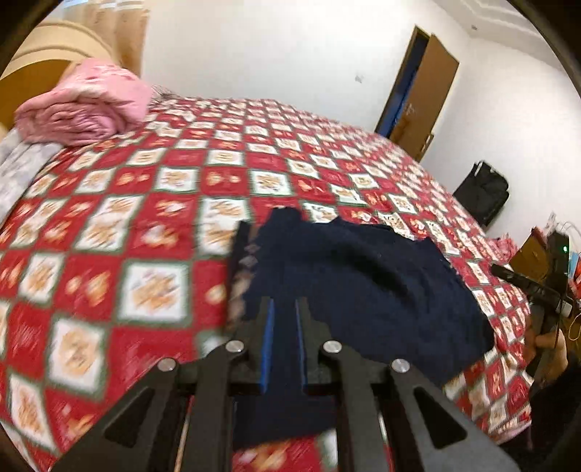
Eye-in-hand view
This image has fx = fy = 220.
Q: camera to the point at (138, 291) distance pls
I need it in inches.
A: 8.3
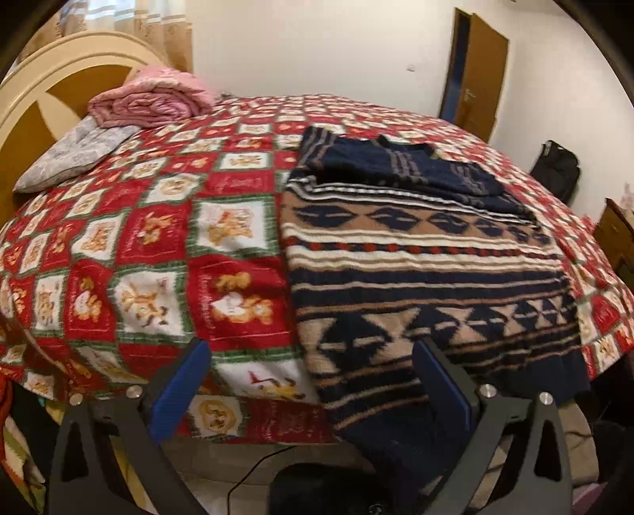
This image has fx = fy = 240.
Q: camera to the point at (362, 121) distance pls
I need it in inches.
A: 28.0
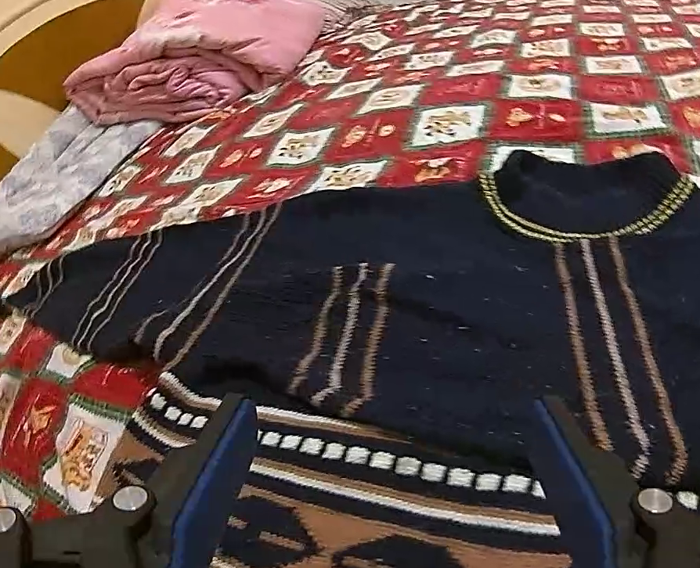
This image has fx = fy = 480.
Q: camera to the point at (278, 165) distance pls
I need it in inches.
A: 22.5
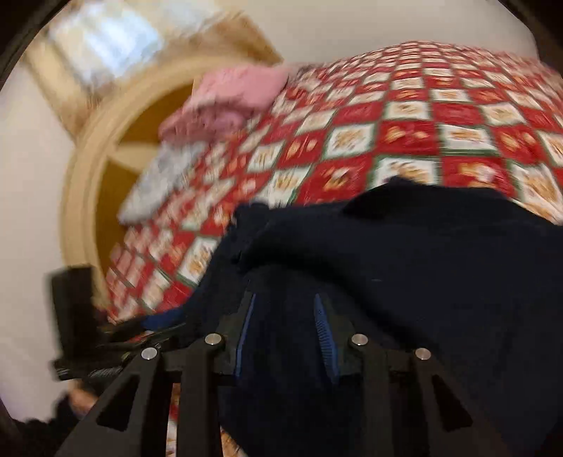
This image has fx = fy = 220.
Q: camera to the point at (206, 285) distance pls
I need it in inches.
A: 8.9
